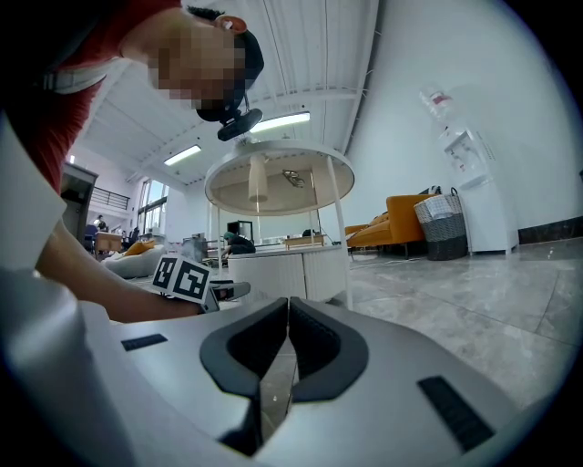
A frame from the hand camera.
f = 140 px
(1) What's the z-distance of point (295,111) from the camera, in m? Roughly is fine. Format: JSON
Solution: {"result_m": 2.2}
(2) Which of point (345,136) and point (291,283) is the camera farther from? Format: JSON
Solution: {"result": "point (345,136)"}
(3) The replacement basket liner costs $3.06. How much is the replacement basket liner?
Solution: $3.06
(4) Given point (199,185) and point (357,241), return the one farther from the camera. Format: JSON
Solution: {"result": "point (199,185)"}
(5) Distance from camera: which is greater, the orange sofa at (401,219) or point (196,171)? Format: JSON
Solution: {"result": "point (196,171)"}
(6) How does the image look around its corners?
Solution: The corners are darkened to black by the wide, fisheye-style lens.
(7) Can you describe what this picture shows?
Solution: A fisheye view past a gripper's dark jaws shows a person in a red top leaning over in a bright room with a round-topped white structure, an orange seat, a basket and a water dispenser.
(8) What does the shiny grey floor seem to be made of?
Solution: Polished stone or tile
